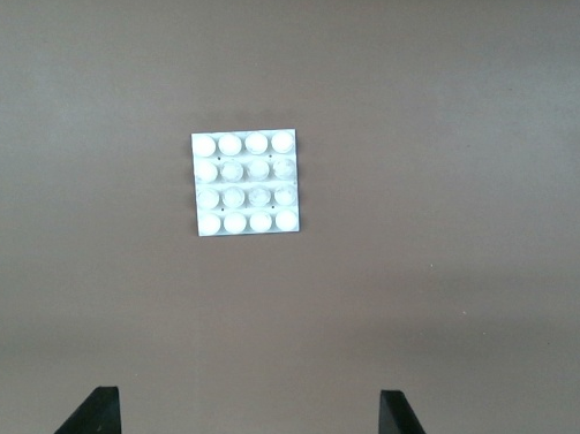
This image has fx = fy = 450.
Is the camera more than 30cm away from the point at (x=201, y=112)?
Yes
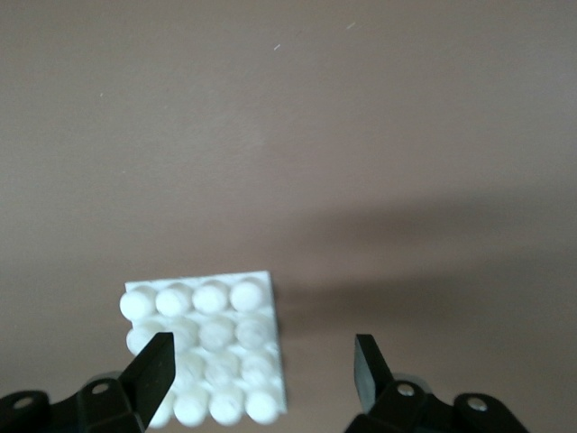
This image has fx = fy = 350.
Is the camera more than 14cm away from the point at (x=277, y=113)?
Yes
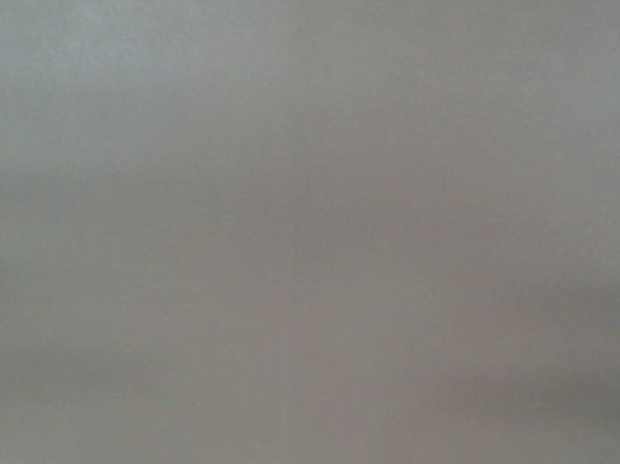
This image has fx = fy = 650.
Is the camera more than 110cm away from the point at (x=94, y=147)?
No
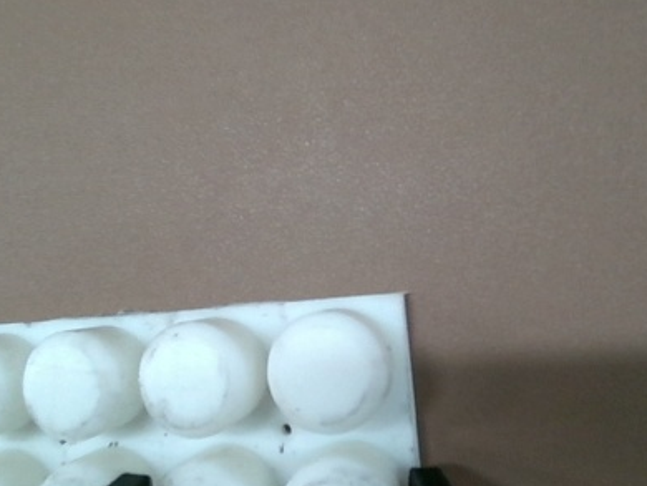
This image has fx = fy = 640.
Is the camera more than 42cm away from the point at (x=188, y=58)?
No
